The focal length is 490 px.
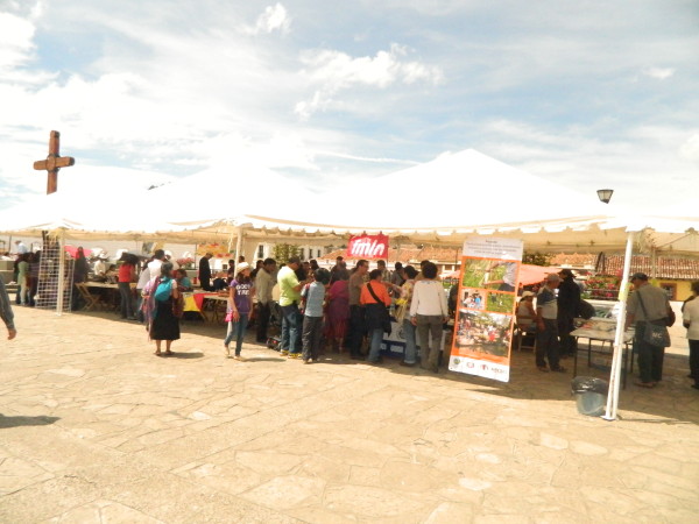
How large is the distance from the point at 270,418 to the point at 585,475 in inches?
116

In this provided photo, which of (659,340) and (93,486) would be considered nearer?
(93,486)

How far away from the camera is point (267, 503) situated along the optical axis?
3324 millimetres

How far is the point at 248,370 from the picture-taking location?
704 cm

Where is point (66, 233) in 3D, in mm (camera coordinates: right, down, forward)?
(-7916, -800, 13656)

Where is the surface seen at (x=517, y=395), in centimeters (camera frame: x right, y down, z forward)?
(228, 181, 661)

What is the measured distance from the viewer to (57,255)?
1394 cm

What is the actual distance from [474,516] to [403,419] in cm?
198

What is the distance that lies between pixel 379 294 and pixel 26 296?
11902mm

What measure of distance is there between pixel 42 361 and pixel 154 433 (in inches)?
144

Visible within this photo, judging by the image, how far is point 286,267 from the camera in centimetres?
803

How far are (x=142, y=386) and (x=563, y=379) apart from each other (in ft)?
20.3

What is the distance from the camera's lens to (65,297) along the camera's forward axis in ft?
44.4

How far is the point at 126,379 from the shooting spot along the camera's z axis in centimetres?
626

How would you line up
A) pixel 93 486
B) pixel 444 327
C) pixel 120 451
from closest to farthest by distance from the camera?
pixel 93 486 → pixel 120 451 → pixel 444 327

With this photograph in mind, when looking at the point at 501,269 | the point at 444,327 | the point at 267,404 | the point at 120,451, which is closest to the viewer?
the point at 120,451

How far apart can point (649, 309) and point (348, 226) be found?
4.71m

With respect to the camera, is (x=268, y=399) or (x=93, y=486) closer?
(x=93, y=486)

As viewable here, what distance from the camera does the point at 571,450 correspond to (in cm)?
457

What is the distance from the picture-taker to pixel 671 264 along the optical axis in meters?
37.3

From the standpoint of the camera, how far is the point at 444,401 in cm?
602

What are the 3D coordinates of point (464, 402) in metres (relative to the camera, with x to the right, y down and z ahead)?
(1.42, 1.74, 6.02)

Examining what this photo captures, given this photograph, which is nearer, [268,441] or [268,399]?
[268,441]
